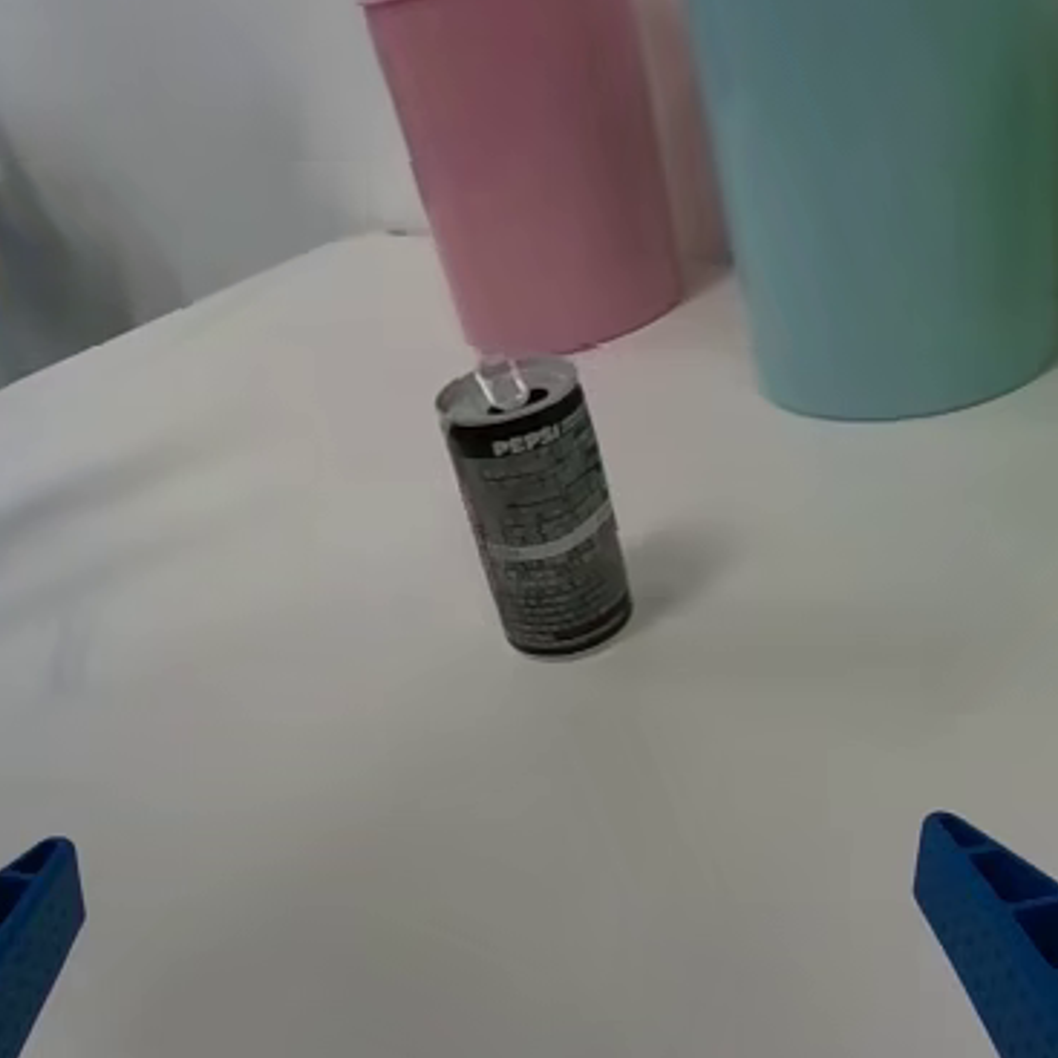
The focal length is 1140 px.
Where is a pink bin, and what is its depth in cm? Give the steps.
Pixel: (526, 116)
Edge pixels: (419, 180), (651, 122)
Apparent size = sqrt((651 - 419)**2 + (180 - 122)**2) = 239 px
Actual size ~ 14.4 cm
Distance from the camera = focal length * actual size / apparent size = 1140 * 14.4 / 239 = 68.7 cm
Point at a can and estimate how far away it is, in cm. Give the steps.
Pixel: (526, 456)
Edge pixels: (499, 365), (584, 650)
Apparent size = sqrt((584 - 499)**2 + (650 - 365)**2) = 297 px
Actual size ~ 10.9 cm
Distance from the camera = focal length * actual size / apparent size = 1140 * 10.9 / 297 = 41.8 cm
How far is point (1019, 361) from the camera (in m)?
0.520
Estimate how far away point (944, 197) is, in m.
0.475
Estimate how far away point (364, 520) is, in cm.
57.7
